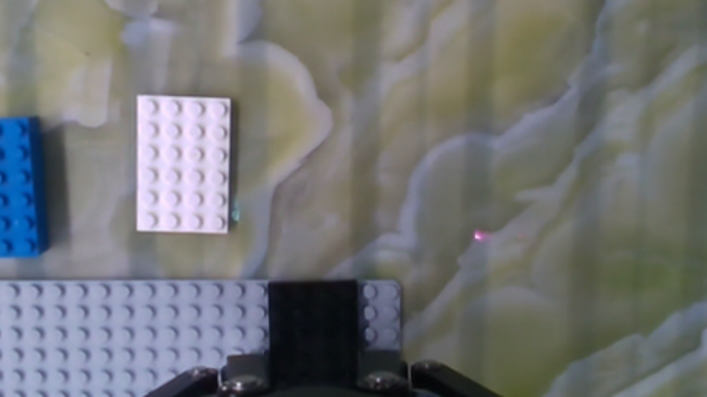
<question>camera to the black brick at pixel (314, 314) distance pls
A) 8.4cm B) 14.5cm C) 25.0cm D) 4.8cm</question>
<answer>C) 25.0cm</answer>
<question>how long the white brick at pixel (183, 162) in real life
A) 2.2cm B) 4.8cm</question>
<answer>B) 4.8cm</answer>
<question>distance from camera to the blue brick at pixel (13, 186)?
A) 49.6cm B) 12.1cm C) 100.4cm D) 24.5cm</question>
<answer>D) 24.5cm</answer>
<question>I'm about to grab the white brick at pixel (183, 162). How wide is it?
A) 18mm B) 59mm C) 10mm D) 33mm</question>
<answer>D) 33mm</answer>
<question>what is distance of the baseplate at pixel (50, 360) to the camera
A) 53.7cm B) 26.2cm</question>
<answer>B) 26.2cm</answer>
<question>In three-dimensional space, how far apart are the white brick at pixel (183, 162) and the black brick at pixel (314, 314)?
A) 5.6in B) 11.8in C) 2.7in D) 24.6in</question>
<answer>C) 2.7in</answer>
